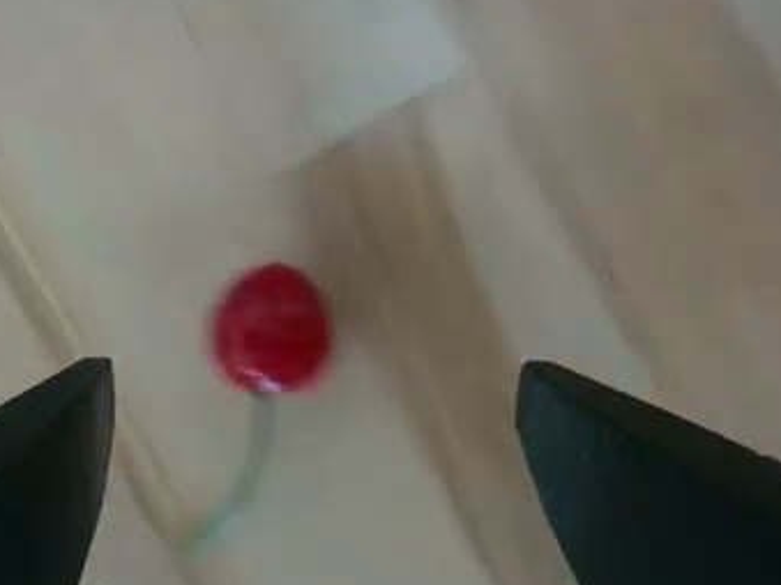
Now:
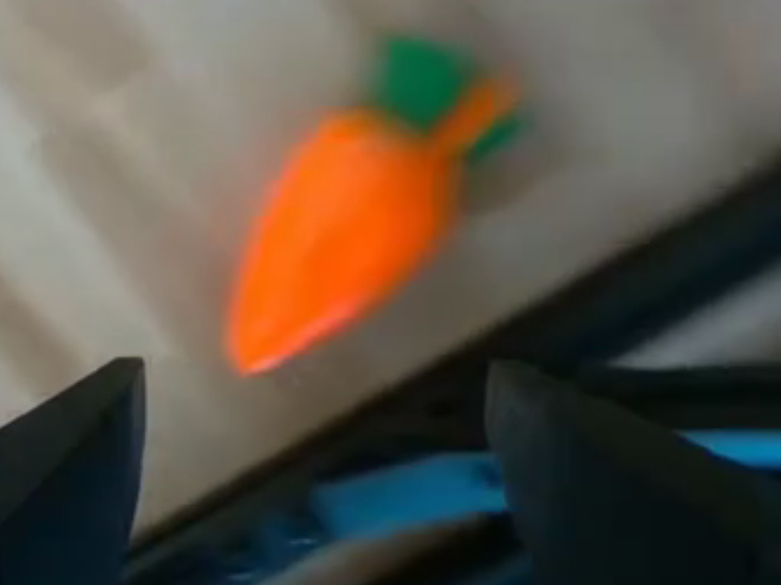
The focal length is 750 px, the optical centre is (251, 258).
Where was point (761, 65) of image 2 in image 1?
out of view
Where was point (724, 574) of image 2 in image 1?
on the gripper
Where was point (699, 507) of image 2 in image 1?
on the gripper
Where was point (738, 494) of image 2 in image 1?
on the gripper
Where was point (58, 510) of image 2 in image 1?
on the gripper
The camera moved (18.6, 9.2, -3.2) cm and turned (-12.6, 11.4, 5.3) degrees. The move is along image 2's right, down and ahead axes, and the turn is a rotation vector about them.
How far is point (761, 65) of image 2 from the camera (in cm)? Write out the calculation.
Same point in image 1: out of view, so can't triangulate
Estimated depth ≈ 17.4 cm
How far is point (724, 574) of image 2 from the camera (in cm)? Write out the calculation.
Same point in image 1: it moves with the camera, so can't triangulate
Estimated depth ≈ 6.0 cm
